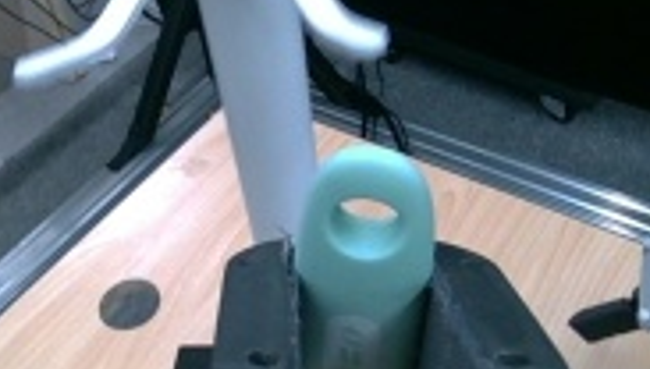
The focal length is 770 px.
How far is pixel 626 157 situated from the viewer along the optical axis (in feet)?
5.11

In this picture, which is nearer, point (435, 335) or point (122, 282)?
point (435, 335)

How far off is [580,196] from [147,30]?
1.10 m

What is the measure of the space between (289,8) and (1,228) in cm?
147.3

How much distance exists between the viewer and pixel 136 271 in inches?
24.13

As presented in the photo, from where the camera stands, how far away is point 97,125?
1.68 meters

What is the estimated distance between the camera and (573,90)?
5.071ft

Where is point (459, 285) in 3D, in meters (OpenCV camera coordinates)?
(0.016, 0.012, 0.094)

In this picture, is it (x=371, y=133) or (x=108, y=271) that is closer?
(x=108, y=271)

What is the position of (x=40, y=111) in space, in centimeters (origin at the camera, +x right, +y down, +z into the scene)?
(-64.5, -16.4, 172.9)

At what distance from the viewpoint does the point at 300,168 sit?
0.18 meters

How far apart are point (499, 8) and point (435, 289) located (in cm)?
148.2

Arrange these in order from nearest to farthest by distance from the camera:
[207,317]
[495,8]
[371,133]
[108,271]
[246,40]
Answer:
[246,40]
[207,317]
[108,271]
[495,8]
[371,133]

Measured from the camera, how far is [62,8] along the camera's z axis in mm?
1754

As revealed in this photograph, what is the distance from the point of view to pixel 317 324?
103 millimetres

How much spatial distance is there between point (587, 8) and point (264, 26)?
135.9cm

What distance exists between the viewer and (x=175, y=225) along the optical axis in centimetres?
64.7

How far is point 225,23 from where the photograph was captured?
15.5 cm

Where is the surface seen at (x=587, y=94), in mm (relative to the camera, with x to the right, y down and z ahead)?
(505, -171, 1553)

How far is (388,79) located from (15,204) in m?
0.85

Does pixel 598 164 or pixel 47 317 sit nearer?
pixel 47 317

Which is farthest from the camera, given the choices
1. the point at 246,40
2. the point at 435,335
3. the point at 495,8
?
the point at 495,8
